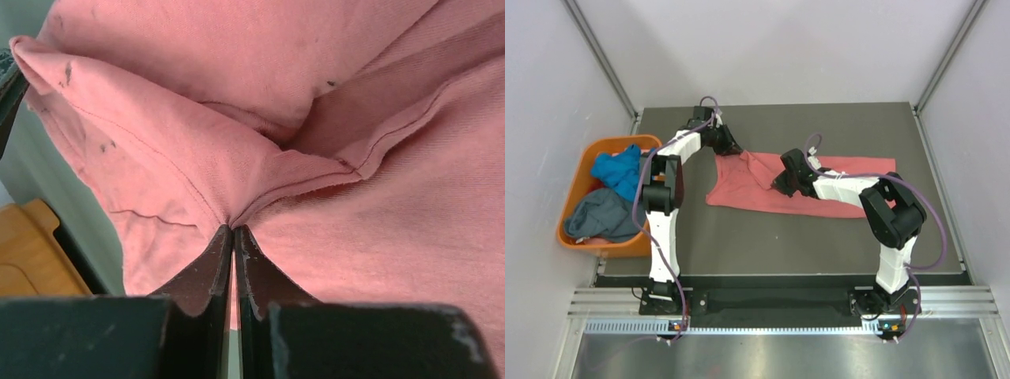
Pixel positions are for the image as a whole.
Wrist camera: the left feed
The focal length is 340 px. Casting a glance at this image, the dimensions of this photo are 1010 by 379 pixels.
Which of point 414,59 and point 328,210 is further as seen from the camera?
point 328,210

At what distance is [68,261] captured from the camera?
0.420m

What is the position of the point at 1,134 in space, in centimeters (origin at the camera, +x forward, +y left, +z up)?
(22.5, 17.0, 3.7)

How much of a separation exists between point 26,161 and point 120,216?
0.218 metres

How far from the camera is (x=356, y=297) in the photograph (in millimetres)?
167

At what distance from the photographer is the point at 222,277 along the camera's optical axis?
90mm

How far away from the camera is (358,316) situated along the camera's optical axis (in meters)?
0.033

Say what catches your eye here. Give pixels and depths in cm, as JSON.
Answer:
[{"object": "shirt", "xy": [225, 42], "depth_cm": 14.1}]

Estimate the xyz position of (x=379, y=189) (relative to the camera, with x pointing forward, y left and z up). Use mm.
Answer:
(131, -48, 0)

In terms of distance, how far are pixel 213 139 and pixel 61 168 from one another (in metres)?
0.259

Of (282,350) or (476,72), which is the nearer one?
(282,350)

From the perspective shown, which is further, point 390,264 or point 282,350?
point 390,264

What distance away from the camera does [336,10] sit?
10.9 cm

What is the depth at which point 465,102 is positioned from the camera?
9.9 cm

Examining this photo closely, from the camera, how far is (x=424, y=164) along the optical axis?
0.116 meters

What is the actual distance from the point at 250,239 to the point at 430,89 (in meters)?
0.077

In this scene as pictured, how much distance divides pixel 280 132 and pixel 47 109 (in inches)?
8.66

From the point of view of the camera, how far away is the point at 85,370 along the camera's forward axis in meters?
0.029
